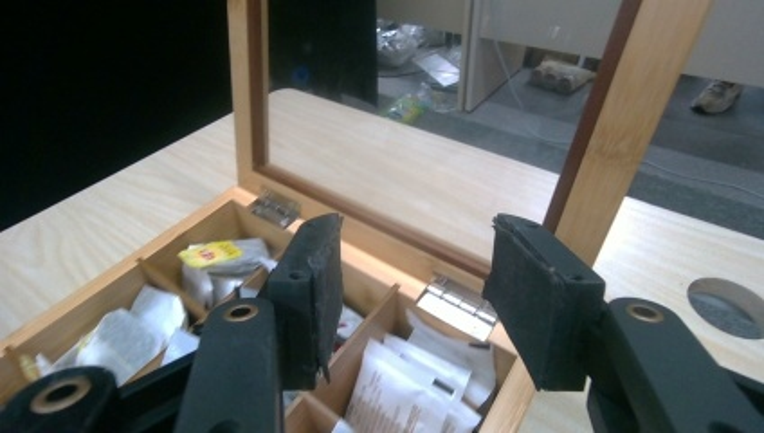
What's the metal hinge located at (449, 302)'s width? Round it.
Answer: roughly 2 cm
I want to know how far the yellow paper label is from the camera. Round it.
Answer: About 24 cm from the camera.
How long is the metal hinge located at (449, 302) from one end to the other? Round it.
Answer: Best guess, 4 cm.
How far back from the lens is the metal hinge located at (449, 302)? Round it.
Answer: Roughly 20 cm.
